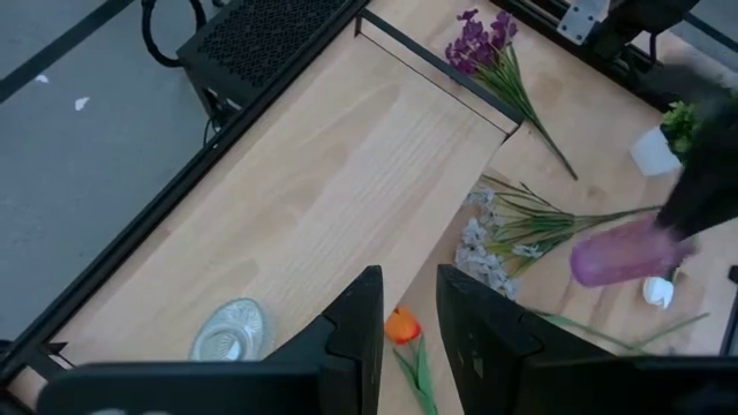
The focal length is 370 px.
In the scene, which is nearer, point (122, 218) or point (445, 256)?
point (445, 256)

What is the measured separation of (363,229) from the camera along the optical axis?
1.145ft

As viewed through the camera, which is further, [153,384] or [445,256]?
[445,256]

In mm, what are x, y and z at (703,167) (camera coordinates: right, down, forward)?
(241, -32, 268)

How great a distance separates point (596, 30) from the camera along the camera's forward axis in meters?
0.64

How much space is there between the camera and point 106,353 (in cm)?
28.9

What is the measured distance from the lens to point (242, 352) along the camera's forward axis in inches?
11.79

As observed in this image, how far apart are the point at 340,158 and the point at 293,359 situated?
0.32 meters

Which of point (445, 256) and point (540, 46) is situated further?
point (540, 46)

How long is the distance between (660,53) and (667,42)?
3.5 centimetres

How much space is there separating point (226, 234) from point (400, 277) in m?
0.16

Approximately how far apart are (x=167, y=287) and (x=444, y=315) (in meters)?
0.29

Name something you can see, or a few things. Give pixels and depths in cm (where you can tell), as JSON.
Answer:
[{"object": "purple vase", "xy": [624, 250]}, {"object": "shelf", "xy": [345, 173], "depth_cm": 36.2}]

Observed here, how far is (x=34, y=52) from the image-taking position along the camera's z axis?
1333mm

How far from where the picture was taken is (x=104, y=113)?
1.30 m

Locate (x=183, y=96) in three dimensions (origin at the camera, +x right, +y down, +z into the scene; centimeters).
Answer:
(-68.8, -42.2, 135.8)

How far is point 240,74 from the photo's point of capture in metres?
0.83

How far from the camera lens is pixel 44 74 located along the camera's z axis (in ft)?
4.32
